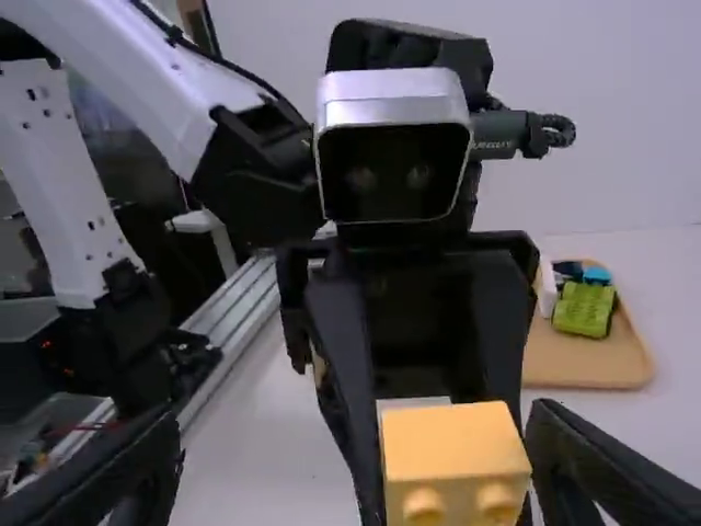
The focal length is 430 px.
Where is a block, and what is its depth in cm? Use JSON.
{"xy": [456, 460], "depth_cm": 9.2}
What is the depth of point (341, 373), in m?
0.125
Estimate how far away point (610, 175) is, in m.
0.684
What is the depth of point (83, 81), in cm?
25.5
